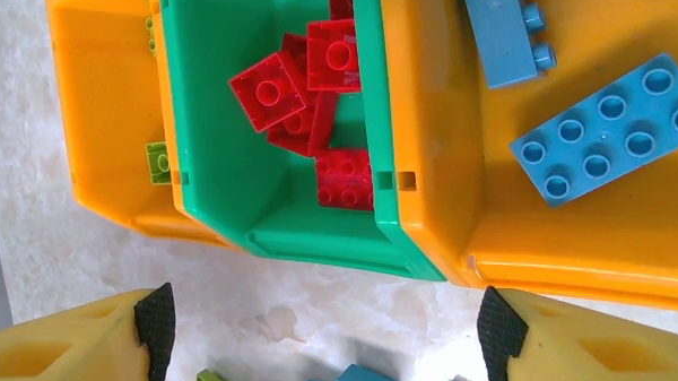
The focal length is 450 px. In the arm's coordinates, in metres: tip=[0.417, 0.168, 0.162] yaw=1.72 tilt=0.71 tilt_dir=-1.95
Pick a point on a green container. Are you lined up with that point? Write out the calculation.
Green container: at (220, 36)
Spot straight below the gripper: (505, 189)
Error right in the image ≈ -0.137 m
Error up in the image ≈ 0.075 m
Image right, in the arm's axes = (cos(yaw), sin(yaw)) = (cos(1.72), sin(1.72)) = (-0.149, 0.989)
Image up, in the arm's axes = (-sin(yaw), cos(yaw)) = (-0.989, -0.149)
Move = error right · image right + error up · image up = -0.137 · (-0.149, 0.989) + 0.075 · (-0.989, -0.149) = (-0.054, -0.147) m
Goal = tip + move = (0.417, 0.168) + (-0.054, -0.147) = (0.363, 0.021) m
Length of the move = √((-0.054)² + (-0.147)²) = 0.157 m
Lined up (within 0.02 m)? 0.157 ≥ 0.02, so no
